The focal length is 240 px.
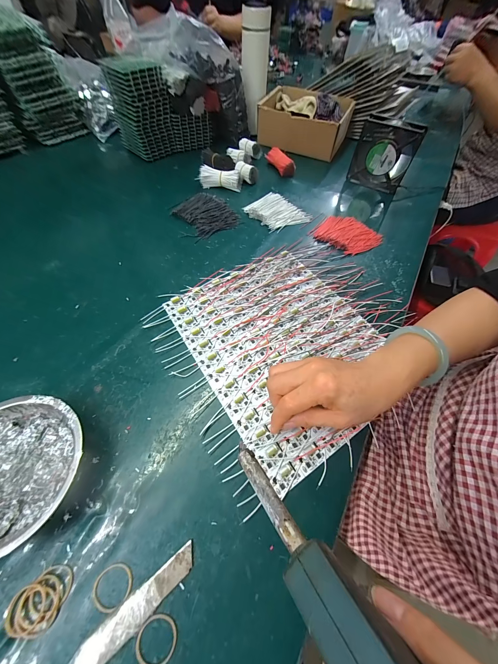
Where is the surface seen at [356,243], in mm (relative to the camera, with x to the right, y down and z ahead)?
(204, -167, 457)

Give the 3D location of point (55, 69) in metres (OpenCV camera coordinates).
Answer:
(-0.429, -0.583, 0.537)

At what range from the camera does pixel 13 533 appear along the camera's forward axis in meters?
0.201

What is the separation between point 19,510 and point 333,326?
0.395 meters

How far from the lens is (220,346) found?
0.329 metres

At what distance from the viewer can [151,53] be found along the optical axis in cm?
51.1

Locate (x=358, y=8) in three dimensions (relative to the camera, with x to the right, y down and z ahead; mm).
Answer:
(518, -1524, 1139)

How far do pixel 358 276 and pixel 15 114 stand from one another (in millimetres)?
806

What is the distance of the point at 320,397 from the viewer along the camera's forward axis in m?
0.220

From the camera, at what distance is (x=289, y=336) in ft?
1.112

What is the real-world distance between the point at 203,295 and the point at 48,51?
66.9 cm

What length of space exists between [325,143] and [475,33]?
0.765 meters

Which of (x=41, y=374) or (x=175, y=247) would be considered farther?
(x=175, y=247)

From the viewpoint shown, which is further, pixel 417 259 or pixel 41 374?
pixel 417 259

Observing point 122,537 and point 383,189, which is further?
point 383,189

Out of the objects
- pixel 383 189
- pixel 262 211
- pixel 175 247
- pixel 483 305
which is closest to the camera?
pixel 483 305

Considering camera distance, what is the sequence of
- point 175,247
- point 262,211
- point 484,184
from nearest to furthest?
point 175,247 → point 262,211 → point 484,184

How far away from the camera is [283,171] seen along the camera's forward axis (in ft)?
1.892

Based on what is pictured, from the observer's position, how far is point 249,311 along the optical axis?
358mm

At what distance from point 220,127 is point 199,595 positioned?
2.785 ft

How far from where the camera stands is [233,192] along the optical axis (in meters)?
0.542

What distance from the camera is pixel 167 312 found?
1.162 ft

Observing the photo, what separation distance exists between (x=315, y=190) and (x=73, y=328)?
1.835ft
